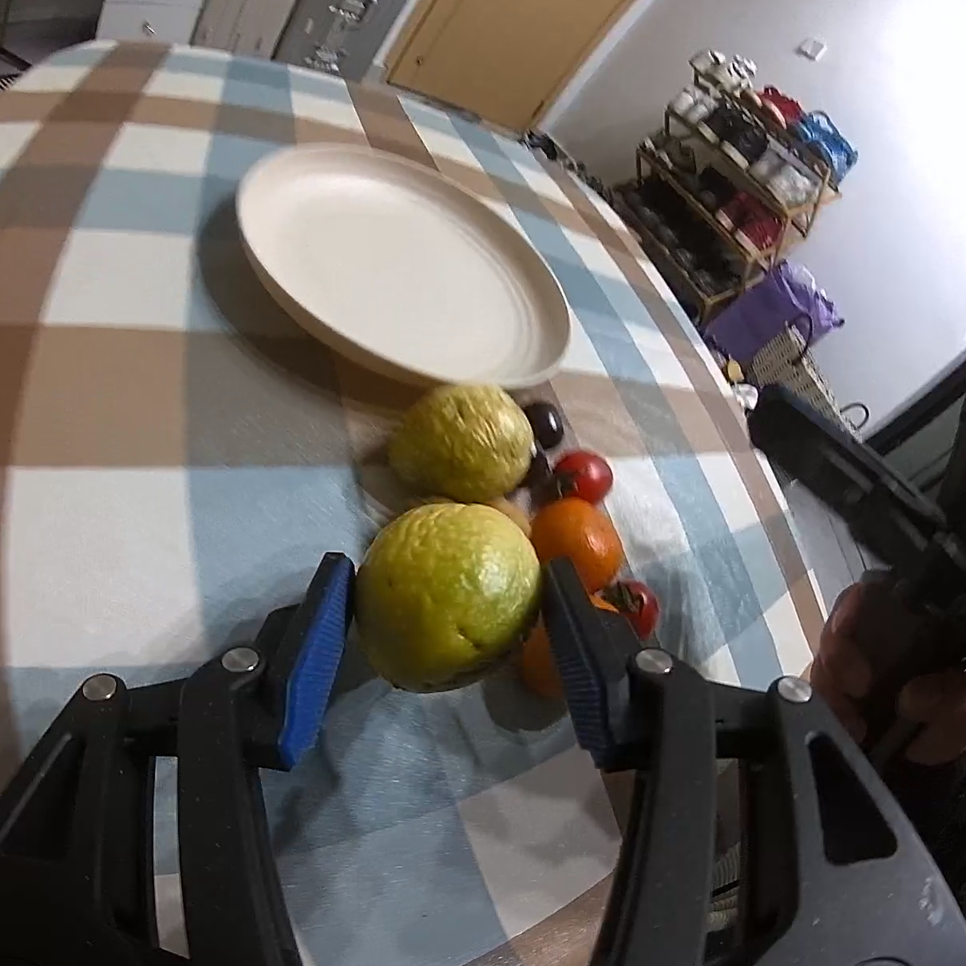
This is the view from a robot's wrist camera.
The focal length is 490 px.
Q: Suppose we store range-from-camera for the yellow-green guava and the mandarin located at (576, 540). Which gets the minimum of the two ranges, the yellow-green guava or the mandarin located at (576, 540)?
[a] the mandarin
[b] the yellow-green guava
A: b
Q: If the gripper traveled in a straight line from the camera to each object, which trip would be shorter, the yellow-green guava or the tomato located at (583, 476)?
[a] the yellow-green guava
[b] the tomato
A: a
